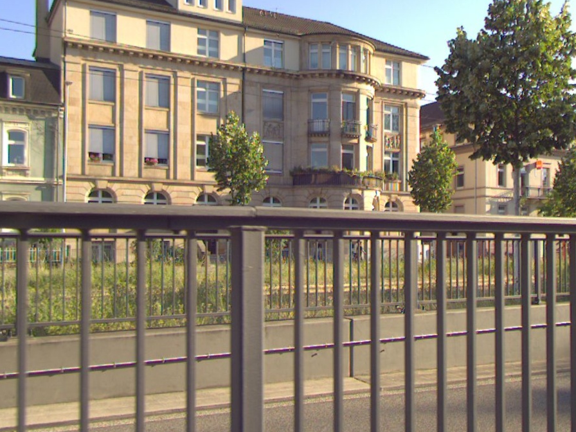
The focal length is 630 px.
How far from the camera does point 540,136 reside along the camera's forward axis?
37.0 ft

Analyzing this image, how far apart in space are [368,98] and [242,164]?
2814cm

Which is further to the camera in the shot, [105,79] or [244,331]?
[105,79]

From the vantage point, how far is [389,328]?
8.10 m

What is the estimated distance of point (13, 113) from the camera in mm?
38751

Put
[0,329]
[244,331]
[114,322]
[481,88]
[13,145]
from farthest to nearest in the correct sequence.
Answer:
1. [13,145]
2. [481,88]
3. [114,322]
4. [244,331]
5. [0,329]

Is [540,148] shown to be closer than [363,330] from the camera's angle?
No

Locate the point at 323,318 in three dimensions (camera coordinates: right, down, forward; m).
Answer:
(0.44, 1.20, 7.67)

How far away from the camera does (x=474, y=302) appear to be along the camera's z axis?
29.9 ft

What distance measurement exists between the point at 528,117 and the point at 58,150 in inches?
1345

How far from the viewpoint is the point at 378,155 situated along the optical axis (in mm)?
50872

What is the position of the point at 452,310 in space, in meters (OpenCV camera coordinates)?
(2.29, 1.27, 8.67)

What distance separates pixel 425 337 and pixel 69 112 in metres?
36.2

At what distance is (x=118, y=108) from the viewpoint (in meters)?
41.7

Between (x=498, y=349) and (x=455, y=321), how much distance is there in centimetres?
98

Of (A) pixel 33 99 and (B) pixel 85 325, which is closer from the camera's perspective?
(B) pixel 85 325

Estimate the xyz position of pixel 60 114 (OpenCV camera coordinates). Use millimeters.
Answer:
(-14040, -6083, 40009)

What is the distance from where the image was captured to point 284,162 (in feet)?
154

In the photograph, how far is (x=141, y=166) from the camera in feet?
139

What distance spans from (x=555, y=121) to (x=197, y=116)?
3505cm

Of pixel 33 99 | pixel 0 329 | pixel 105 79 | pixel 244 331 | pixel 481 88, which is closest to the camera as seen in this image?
pixel 0 329

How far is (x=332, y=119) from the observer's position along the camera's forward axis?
46810mm

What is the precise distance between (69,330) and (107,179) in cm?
3597
